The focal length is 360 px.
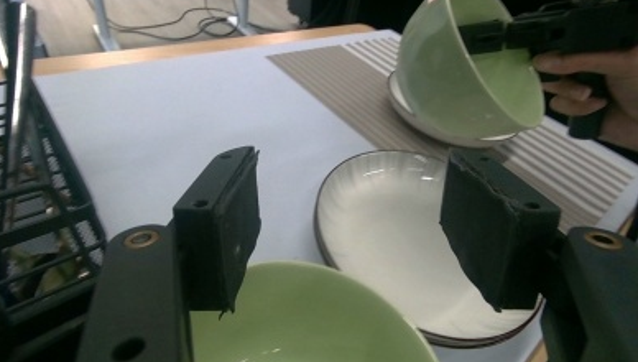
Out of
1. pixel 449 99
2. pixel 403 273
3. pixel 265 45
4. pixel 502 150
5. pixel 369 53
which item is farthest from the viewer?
pixel 369 53

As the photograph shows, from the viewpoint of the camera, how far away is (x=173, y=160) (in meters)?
0.338

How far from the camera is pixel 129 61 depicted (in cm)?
48.1

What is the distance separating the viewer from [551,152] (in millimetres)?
466

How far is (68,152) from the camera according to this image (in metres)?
0.144

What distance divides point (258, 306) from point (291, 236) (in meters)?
0.112

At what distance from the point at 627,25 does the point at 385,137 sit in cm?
23.7

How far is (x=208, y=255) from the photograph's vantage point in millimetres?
77

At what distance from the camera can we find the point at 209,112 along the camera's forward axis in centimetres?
40.3

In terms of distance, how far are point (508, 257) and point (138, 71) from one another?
1.549ft

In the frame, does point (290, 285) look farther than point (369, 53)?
No

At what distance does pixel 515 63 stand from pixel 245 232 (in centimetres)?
27.7

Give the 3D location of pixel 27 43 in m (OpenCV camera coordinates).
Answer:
(-0.133, -0.062, 0.164)

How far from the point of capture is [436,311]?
25.3 centimetres

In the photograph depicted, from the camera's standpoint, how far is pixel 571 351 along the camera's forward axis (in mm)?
65

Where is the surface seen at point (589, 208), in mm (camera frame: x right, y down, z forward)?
(307, 31, 393)

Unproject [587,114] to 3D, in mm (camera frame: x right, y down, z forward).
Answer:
(221, -55, 284)

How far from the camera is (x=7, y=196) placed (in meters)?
0.105

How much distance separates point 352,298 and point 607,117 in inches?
10.47

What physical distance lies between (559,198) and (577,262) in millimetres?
402

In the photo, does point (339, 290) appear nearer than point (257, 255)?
Yes

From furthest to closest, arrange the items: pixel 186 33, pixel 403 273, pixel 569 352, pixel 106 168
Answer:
pixel 186 33 → pixel 106 168 → pixel 403 273 → pixel 569 352

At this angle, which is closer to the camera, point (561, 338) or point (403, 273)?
point (561, 338)
